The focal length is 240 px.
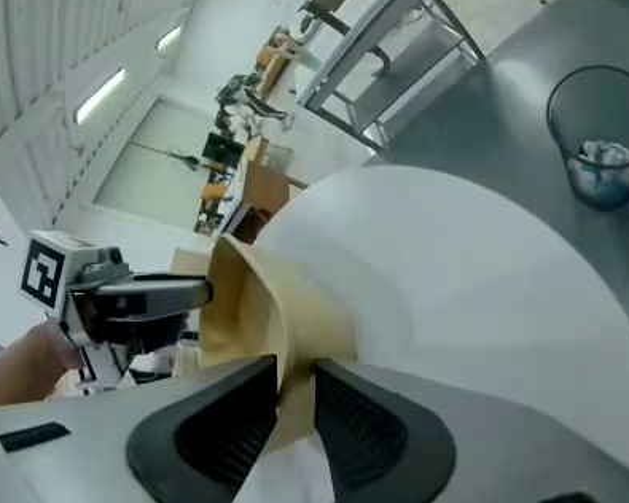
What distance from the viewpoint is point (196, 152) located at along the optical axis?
482.6 cm

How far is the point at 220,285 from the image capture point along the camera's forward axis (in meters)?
0.235

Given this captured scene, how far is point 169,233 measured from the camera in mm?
3760

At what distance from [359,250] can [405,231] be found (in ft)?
0.130

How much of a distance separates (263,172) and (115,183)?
3897mm

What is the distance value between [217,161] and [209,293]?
554.0 cm

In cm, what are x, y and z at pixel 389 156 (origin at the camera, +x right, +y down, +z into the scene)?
(36.0, -45.0, 109.0)

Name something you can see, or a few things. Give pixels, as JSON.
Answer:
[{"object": "wire bin", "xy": [602, 148]}]

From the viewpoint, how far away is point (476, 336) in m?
0.100

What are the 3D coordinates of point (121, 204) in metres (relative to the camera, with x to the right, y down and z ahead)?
(-3.387, -0.836, 3.495)

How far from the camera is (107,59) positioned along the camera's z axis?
214.7cm

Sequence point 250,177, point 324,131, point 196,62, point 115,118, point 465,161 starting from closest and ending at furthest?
point 465,161 < point 250,177 < point 324,131 < point 115,118 < point 196,62

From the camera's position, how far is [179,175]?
4398 millimetres

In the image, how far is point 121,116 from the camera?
3807mm

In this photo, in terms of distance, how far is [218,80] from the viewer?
5079mm

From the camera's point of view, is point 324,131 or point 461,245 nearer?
point 461,245

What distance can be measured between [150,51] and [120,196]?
9.753 ft

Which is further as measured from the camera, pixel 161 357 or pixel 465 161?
pixel 161 357
